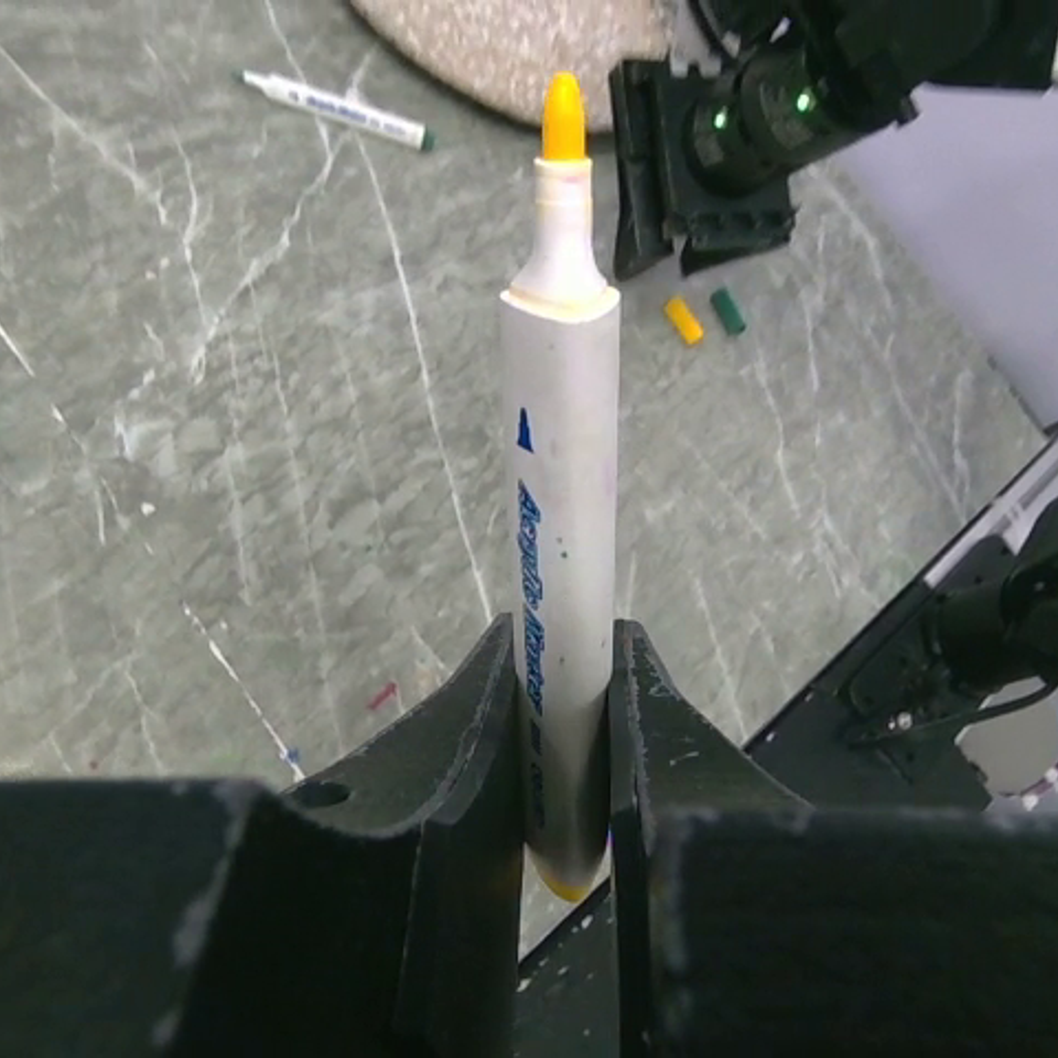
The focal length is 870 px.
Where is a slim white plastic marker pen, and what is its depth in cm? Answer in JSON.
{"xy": [558, 309], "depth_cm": 8.5}
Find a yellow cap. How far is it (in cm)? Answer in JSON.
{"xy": [563, 115], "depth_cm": 7.8}
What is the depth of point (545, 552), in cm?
9.8
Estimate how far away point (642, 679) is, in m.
0.111
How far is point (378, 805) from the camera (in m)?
0.072
